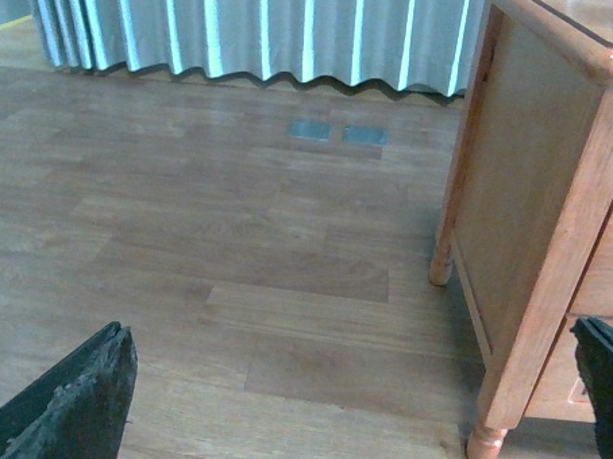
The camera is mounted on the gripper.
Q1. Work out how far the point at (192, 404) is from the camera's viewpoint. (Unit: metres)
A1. 0.725

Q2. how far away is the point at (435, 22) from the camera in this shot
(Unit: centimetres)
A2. 169.8

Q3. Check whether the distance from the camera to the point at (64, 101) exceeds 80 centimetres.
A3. Yep.

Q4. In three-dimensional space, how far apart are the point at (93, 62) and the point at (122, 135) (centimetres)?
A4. 58.6

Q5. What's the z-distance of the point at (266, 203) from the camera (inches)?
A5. 47.1

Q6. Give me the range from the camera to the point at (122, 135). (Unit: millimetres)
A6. 1466

